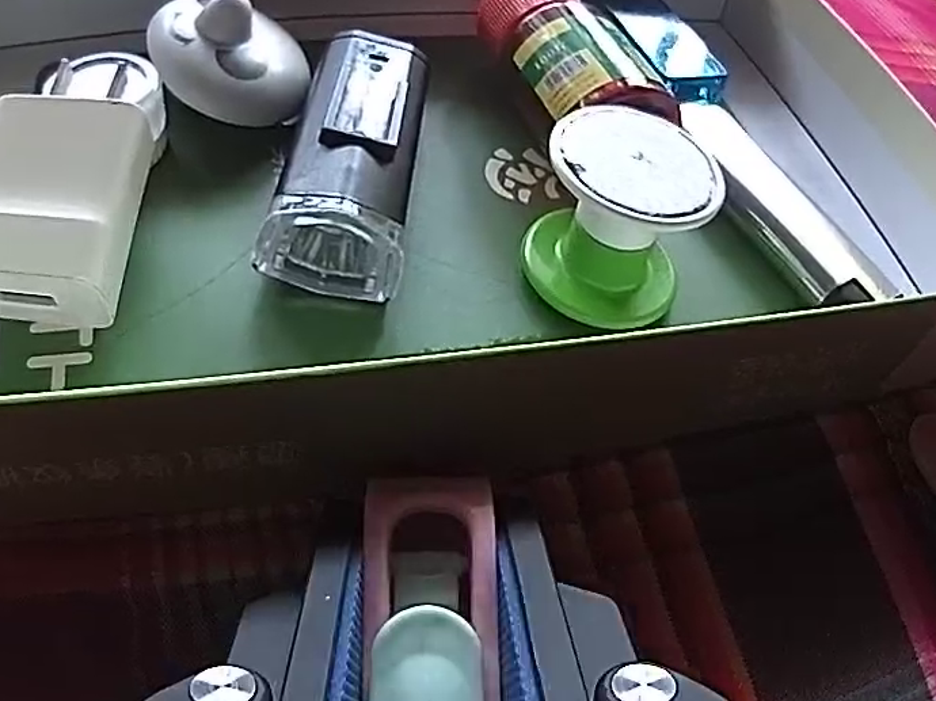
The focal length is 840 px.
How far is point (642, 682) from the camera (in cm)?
7.8
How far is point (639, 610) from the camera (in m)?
0.130
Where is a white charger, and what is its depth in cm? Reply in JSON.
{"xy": [44, 217], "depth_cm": 13.6}
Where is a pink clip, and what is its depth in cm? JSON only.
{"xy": [430, 698], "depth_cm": 9.9}
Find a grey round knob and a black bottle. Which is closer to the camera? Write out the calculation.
Grey round knob: pixel (227, 54), depth ≈ 17.9 cm
Black bottle: pixel (349, 163), depth ≈ 15.5 cm
Compare the depths: 15.5 < 17.9
Closer: black bottle
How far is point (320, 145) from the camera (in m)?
0.159
